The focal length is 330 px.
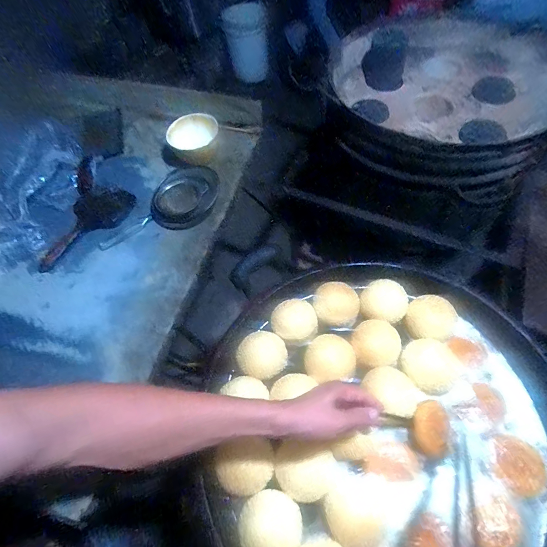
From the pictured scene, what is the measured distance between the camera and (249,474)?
1.729 ft

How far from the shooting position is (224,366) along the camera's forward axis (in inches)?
25.57

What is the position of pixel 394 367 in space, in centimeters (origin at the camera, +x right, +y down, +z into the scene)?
(22.6, 17.4, 61.4)

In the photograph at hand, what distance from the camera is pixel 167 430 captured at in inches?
14.08

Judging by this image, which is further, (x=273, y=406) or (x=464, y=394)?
(x=464, y=394)

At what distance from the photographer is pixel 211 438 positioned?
38.7 centimetres

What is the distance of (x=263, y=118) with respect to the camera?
2.849ft

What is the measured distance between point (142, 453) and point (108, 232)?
51.6cm

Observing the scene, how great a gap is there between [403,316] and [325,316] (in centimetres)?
15.9

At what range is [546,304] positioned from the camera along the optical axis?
0.93 meters

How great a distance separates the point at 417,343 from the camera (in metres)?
0.63

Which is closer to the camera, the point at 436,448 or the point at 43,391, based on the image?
the point at 43,391

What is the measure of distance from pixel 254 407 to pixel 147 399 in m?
0.13

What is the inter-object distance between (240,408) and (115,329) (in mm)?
324

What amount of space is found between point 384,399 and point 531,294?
0.68 metres

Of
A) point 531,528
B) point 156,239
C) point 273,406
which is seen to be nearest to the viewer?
point 273,406

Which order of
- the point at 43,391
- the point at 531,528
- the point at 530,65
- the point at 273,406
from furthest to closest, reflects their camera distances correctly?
the point at 530,65 → the point at 531,528 → the point at 273,406 → the point at 43,391

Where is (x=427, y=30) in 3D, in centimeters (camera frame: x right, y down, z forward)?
(46.8, -73.9, 100.4)

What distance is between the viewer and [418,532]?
1.693 feet

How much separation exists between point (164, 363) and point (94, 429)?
0.862 feet

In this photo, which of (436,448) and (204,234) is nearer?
(436,448)

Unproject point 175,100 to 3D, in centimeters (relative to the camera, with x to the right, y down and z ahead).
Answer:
(-27.5, -48.6, 92.8)

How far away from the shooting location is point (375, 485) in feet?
1.77
